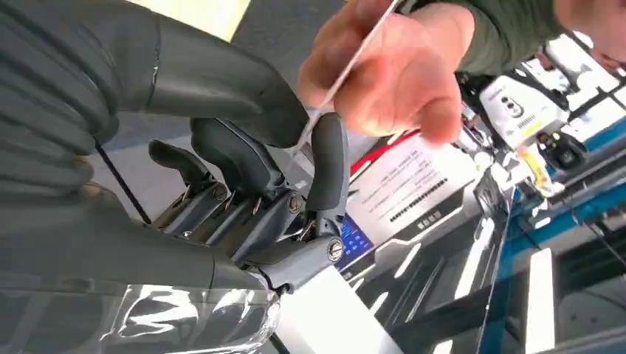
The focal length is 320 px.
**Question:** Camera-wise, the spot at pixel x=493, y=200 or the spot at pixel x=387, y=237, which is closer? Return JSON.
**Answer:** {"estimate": "spot at pixel x=493, y=200"}

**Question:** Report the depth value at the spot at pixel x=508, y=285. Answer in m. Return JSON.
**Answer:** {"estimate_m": 3.32}

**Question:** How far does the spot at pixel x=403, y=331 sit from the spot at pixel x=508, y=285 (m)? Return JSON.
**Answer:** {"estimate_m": 1.69}

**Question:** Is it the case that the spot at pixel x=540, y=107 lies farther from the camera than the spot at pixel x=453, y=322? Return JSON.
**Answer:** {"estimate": false}

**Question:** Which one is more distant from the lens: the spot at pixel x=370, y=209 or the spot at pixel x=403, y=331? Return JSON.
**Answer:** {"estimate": "spot at pixel x=370, y=209"}

